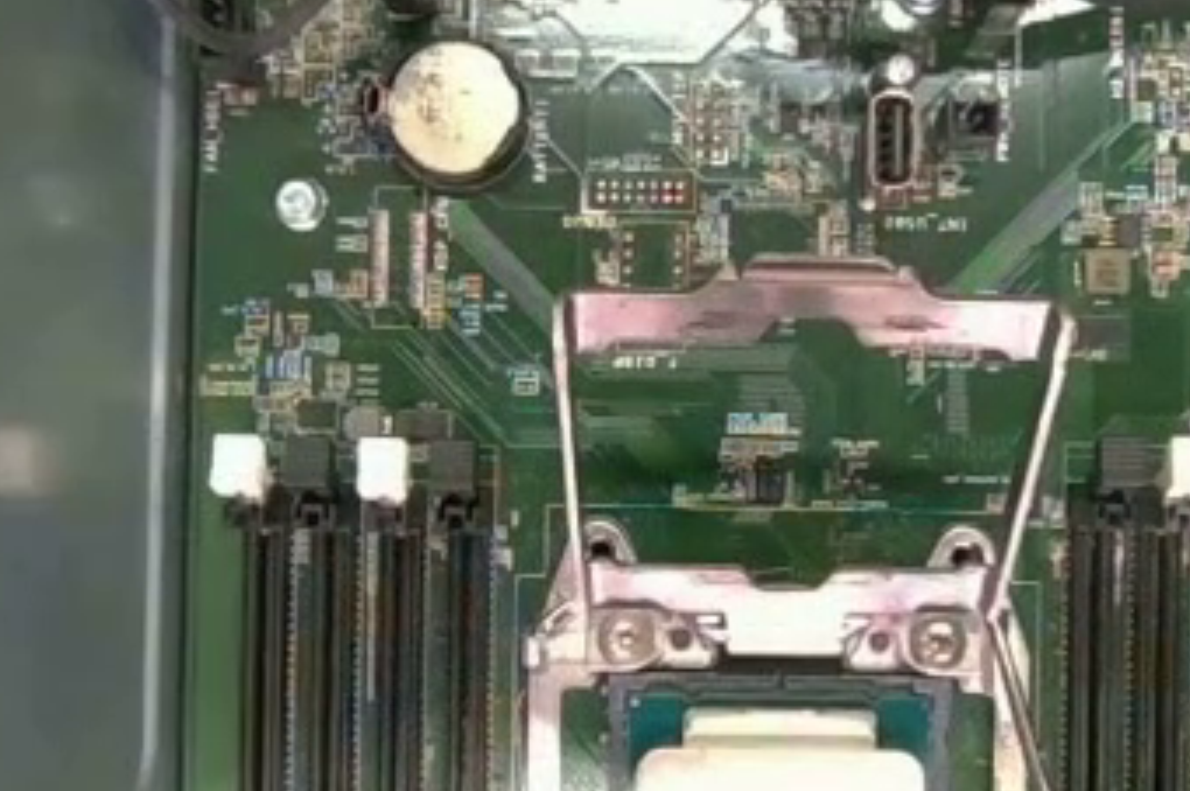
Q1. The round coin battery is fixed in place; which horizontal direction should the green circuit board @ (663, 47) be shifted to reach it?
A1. left

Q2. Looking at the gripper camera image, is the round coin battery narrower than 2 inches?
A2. yep

